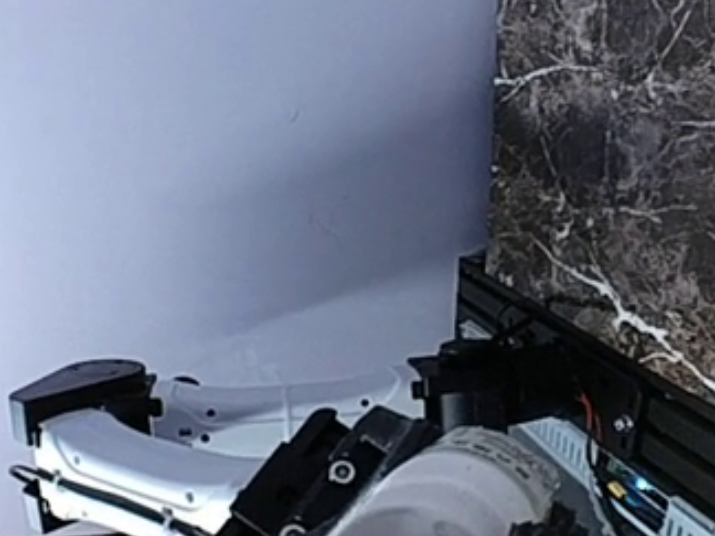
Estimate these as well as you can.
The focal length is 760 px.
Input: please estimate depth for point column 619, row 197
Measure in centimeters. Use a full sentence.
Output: The estimated depth of point column 619, row 197 from the camera is 53.8 cm.
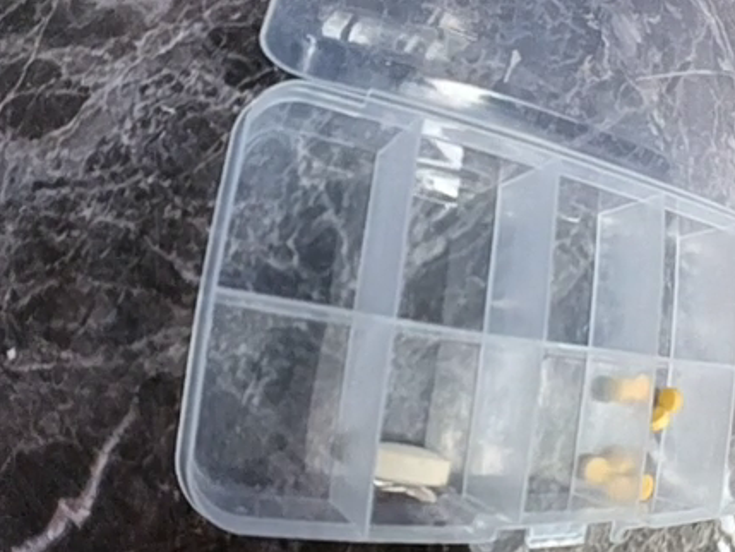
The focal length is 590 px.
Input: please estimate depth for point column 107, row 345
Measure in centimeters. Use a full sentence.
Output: The estimated depth of point column 107, row 345 from the camera is 8.7 cm.
